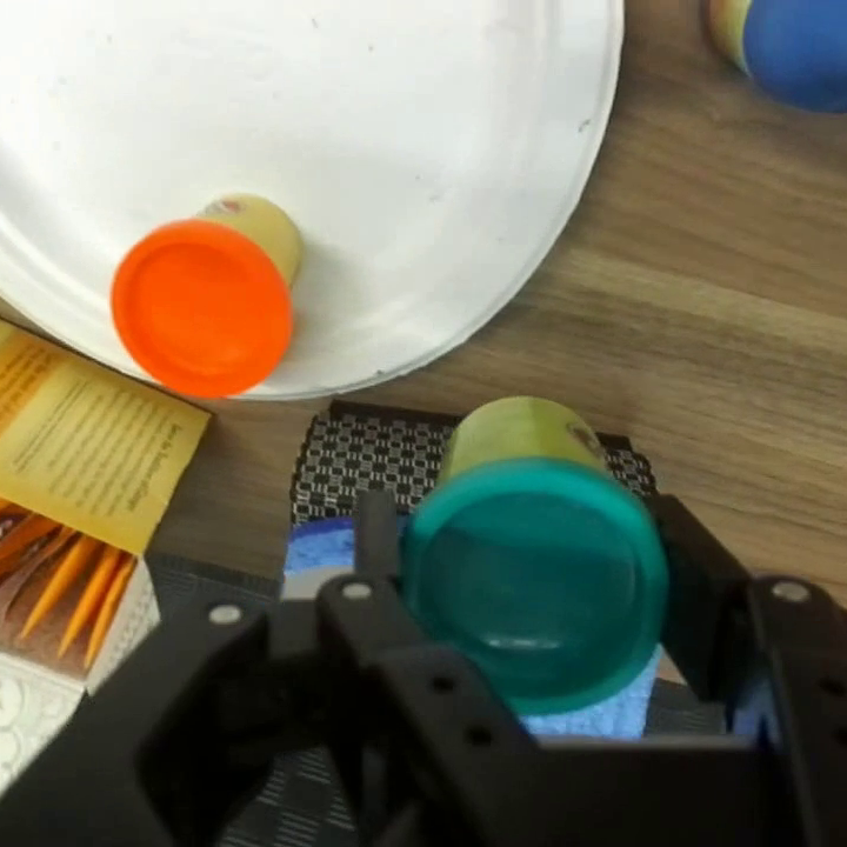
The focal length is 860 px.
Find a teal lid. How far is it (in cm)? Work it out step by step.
Pixel: (533, 560)
Edges: (442, 485), (645, 665)
Apparent size = √((645 - 442)² + (665 - 485)²) = 271 px
Real size ≈ 4.9 cm
Distance from the camera = focal length × real size / apparent size = 860 × 4.9 / 271 = 15.5 cm
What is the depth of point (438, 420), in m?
0.303
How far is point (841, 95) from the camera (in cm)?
16.5
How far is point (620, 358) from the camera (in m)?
0.290
